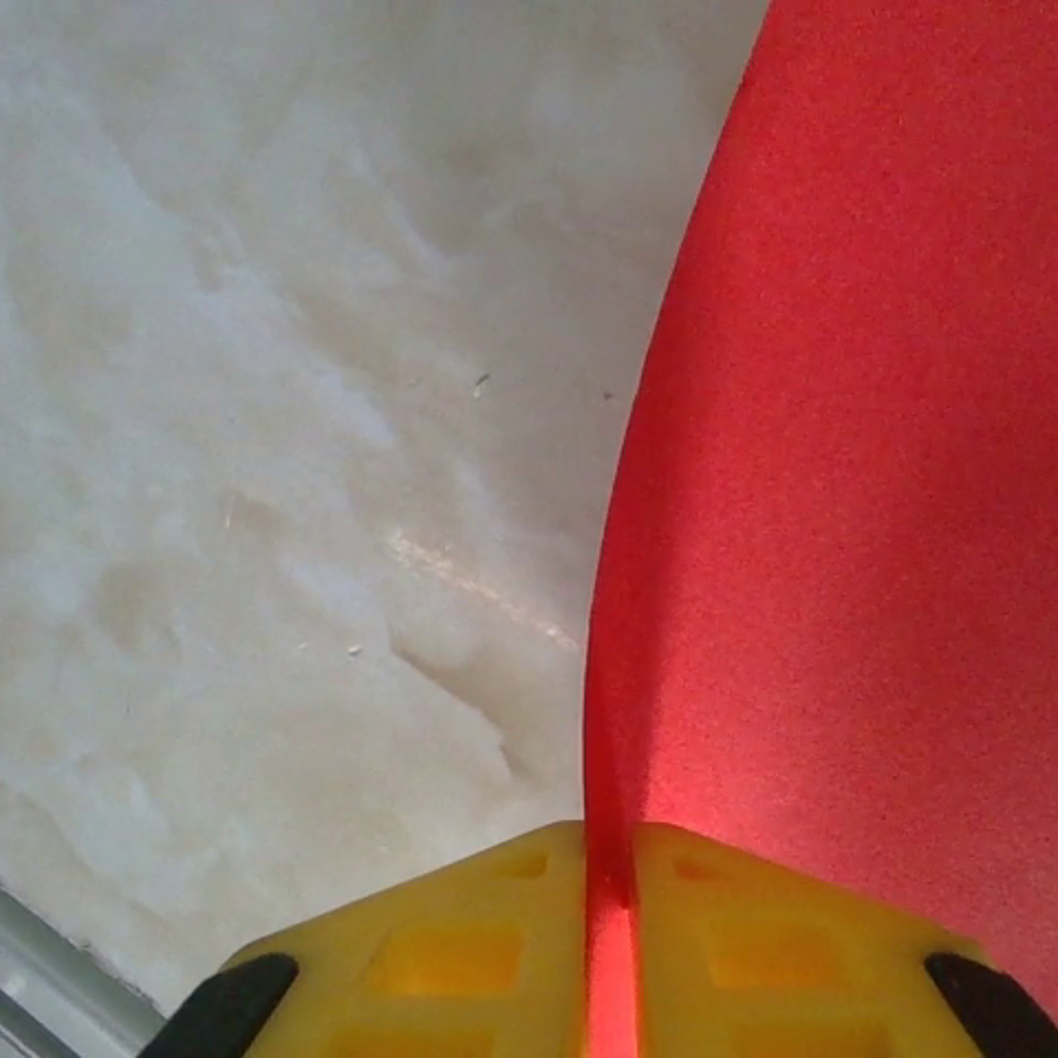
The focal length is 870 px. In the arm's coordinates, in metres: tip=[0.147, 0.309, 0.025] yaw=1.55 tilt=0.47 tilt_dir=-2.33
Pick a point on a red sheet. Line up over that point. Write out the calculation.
Red sheet: pixel (953, 607)
Spot straight below the gripper: (660, 801)
Gap right in the picture ≈ 0.032 m
Gap up in the picture ≈ 0.027 m
Picture right, in the arm's axes = (cos(yaw), sin(yaw)) = (cos(1.55), sin(1.55)) = (0.021, 1.000)
Picture up, in the arm's axes = (-sin(yaw), cos(yaw)) = (-1.000, 0.021)
Move = gap right × picture right + gap up × picture up = 0.032 × (0.021, 1.000) + 0.027 × (-1.000, 0.021) = (-0.026, 0.033) m
New position = tip + move = (0.147, 0.309) + (-0.026, 0.033) = (0.121, 0.342) m
Distance to move = √((-0.026)² + 0.033²) = 0.042 m
Lined up already (within 0.02 m)? 0.042 ≥ 0.02, so no
